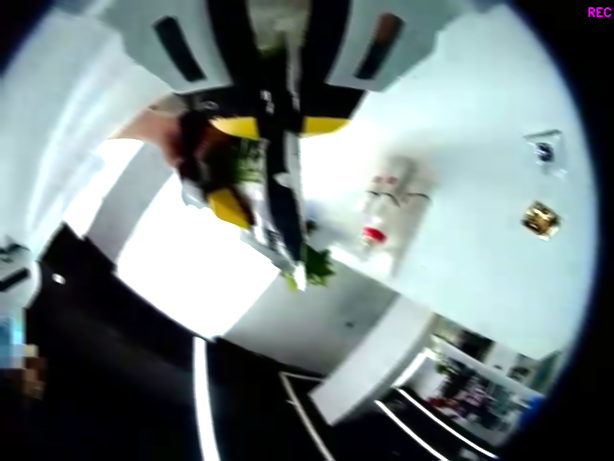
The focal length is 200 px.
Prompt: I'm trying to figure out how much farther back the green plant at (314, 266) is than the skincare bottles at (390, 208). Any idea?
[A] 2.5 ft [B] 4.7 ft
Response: A

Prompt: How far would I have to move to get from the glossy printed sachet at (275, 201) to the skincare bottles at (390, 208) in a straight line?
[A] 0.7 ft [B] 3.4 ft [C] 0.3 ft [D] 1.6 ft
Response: A

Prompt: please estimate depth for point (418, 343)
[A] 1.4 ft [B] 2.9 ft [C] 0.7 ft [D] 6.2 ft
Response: D

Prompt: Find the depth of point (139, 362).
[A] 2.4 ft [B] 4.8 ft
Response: B

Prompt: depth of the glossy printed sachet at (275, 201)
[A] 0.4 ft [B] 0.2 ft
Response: A

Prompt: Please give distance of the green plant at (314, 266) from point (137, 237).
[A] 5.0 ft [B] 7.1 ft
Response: B

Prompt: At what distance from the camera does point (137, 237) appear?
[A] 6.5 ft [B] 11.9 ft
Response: A

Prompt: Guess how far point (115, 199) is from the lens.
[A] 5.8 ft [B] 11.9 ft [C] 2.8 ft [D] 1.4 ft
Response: A

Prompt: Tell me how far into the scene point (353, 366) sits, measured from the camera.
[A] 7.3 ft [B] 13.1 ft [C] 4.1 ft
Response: A

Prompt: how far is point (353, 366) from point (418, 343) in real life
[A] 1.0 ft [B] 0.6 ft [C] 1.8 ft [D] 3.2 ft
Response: D

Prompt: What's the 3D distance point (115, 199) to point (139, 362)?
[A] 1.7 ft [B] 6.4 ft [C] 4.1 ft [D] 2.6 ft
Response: B

